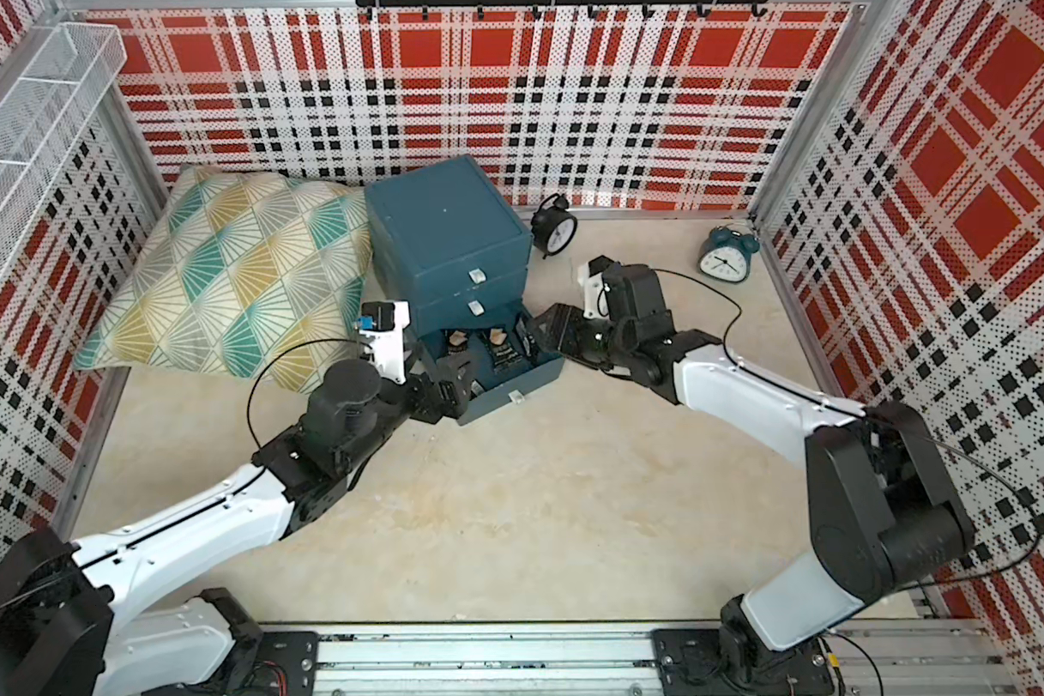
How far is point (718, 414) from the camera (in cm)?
61.2
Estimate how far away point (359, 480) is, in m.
0.70
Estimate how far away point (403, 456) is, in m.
0.92
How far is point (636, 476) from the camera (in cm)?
90.5
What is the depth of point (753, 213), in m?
1.27
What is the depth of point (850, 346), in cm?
102.3
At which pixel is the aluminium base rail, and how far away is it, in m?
(883, 689), 0.679 m
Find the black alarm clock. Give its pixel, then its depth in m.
(553, 226), 1.123 m
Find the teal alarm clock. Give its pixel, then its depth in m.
(727, 254), 1.092 m
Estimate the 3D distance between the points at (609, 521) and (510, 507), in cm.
13.5
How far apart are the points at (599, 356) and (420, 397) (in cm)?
24.5
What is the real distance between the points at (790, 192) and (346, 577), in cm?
103.1
